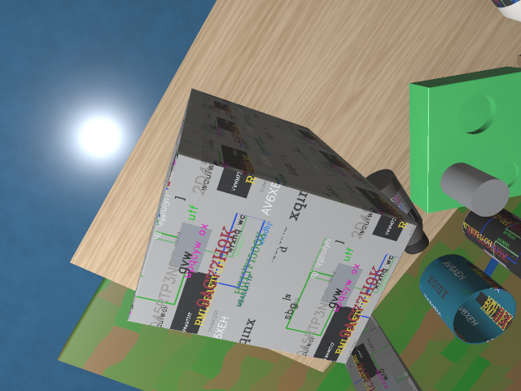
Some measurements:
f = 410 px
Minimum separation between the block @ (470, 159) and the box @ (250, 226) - 0.112 m
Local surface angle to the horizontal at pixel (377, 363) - 90 deg
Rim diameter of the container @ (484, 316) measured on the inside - 0.073 m
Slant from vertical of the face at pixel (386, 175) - 0 deg
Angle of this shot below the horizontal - 68 deg
